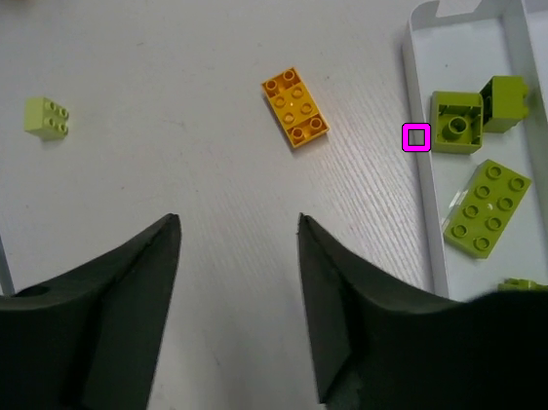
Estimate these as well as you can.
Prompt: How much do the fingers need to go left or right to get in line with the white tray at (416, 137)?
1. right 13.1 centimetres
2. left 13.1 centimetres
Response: 1.

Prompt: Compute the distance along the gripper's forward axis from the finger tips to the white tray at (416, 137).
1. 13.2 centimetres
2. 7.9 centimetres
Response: 1.

